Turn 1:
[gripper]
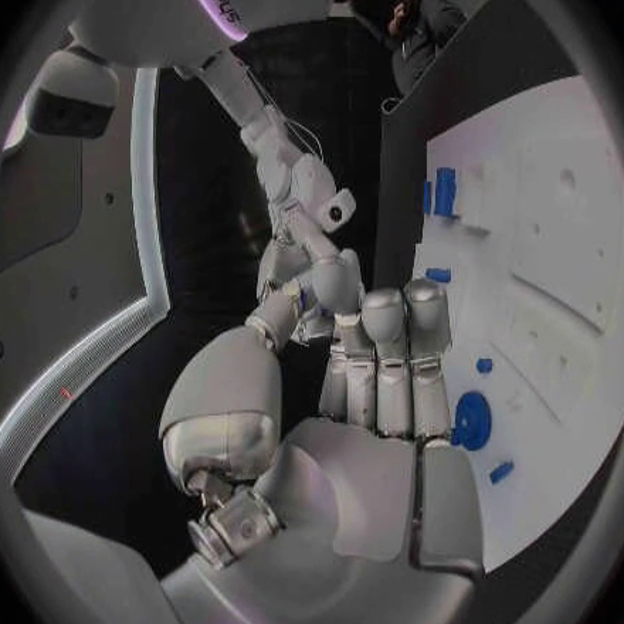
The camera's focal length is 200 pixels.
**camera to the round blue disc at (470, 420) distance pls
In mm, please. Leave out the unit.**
164

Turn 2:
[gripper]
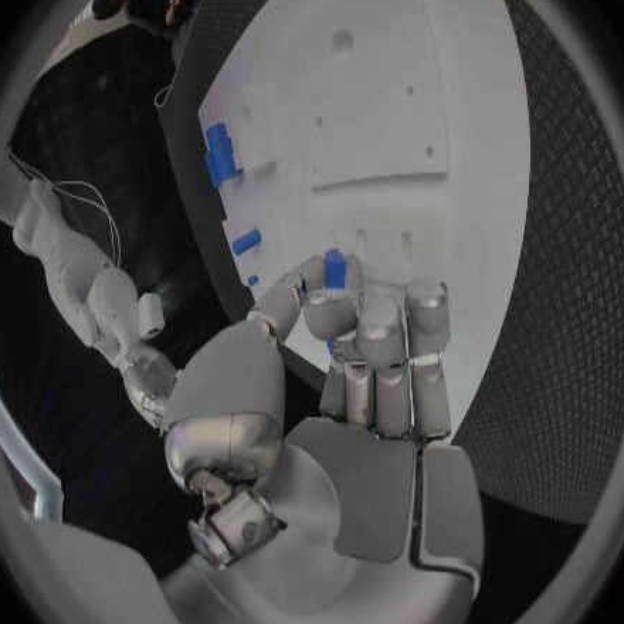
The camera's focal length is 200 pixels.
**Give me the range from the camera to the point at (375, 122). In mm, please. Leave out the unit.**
92

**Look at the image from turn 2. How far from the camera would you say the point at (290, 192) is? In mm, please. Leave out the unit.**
177

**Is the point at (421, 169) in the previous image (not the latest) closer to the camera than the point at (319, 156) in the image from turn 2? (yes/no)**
no

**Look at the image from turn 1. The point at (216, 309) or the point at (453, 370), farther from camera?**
point at (216, 309)

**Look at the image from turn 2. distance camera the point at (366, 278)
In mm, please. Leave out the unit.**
158

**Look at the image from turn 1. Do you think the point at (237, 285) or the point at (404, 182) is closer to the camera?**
point at (404, 182)

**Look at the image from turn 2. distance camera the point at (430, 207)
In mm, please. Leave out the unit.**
100

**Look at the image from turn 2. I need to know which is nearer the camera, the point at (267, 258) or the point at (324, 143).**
point at (324, 143)

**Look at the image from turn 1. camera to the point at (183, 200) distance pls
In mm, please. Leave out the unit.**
979

